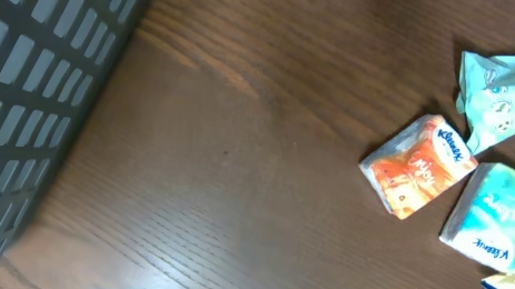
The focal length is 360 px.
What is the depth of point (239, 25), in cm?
31.5
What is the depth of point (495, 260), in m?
0.277
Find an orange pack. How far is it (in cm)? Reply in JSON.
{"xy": [419, 166], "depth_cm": 27.4}
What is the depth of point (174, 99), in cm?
32.0
